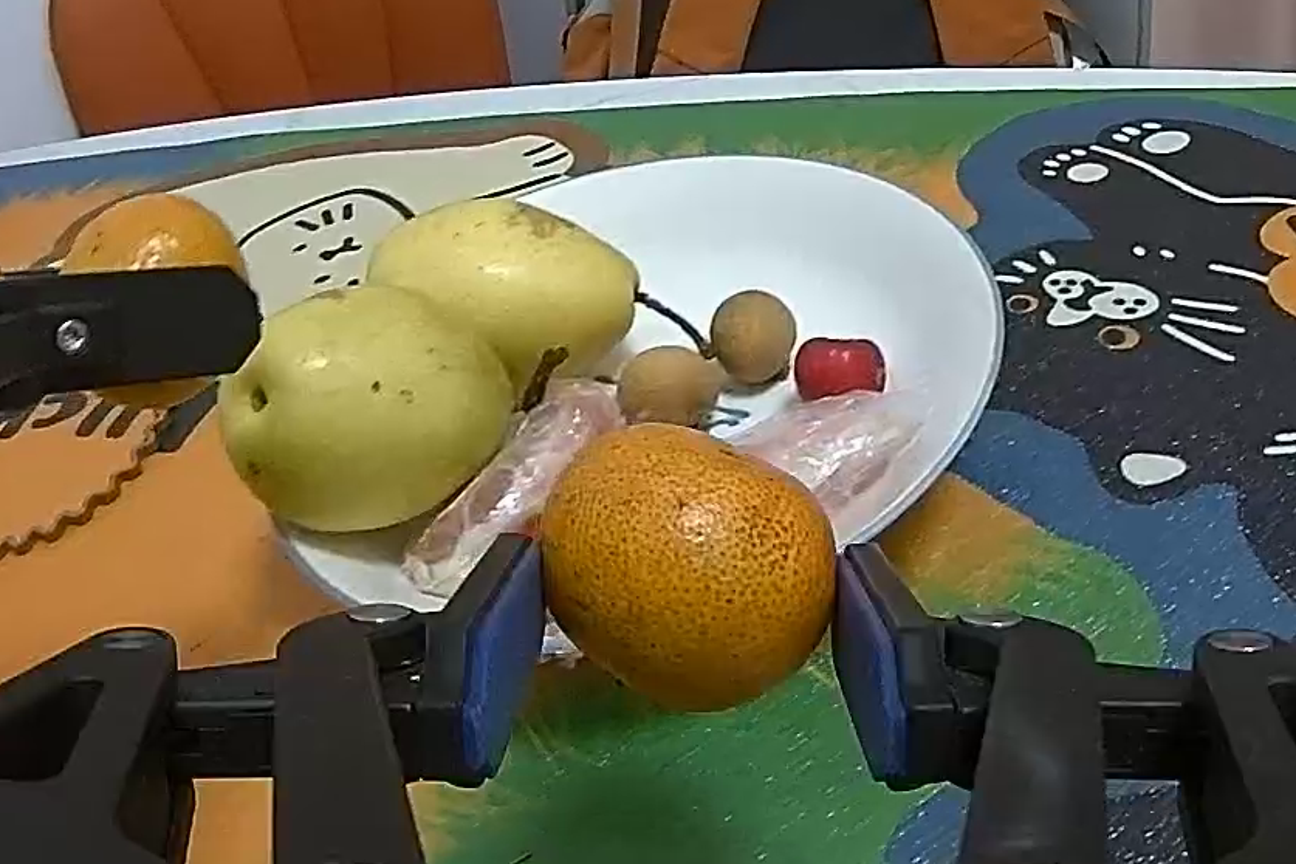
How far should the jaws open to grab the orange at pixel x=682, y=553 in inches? 1.4
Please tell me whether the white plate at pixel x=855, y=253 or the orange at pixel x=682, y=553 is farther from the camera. white plate
